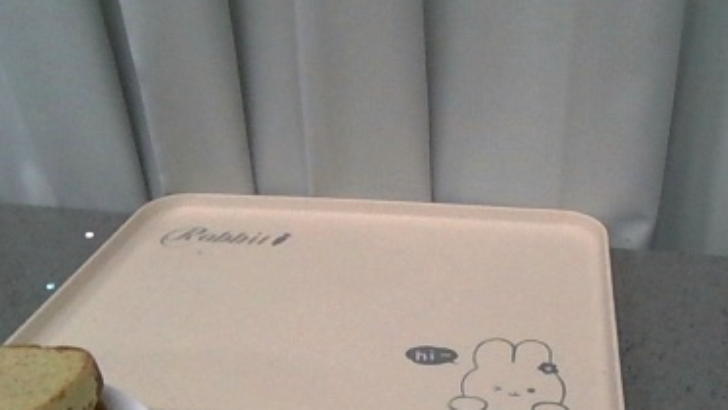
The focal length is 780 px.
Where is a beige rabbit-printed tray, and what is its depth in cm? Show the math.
Position in the image: (451, 323)
Edges: (50, 299), (615, 334)
Apparent span = √((615 - 50)² + (334 - 299)²) = 566 px
Physical span ≈ 37.6 cm
Distance from the camera = focal length · physical span / apparent span = 780 · 37.6 / 566 = 51.8 cm
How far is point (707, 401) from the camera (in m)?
0.445
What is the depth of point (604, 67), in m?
0.539
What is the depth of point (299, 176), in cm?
63.2
